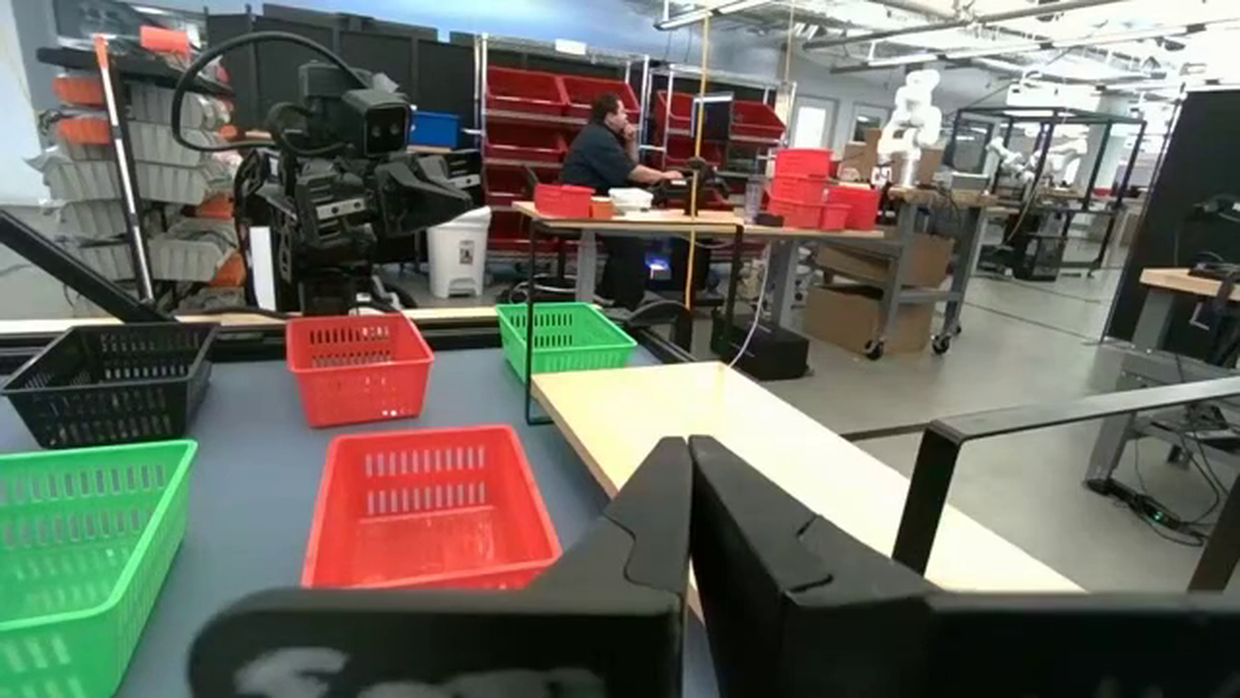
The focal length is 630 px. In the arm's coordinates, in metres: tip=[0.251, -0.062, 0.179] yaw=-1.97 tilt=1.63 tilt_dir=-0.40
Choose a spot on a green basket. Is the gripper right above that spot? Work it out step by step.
Green basket: at (92, 501)
Spot straight below the gripper: below the image
Offset right in the image ≈ -0.306 m
Offset up in the image ≈ 0.218 m
Image right, in the arm's axes = (cos(yaw), sin(yaw)) = (cos(-1.97), sin(-1.97)) = (-0.389, -0.921)
Image up, in the arm's axes = (-sin(yaw), cos(yaw)) = (0.921, -0.389)
Move = offset right × image right + offset up × image up = -0.306 × (-0.389, -0.921) + 0.218 × (0.921, -0.389) = (0.320, 0.197) m
New position = tip + move = (0.251, -0.062) + (0.320, 0.197) = (0.571, 0.135) m
Length of the move = √(0.320² + 0.197²) = 0.376 m
Lined up (within 0.02 m)? 0.376 ≥ 0.02, so no
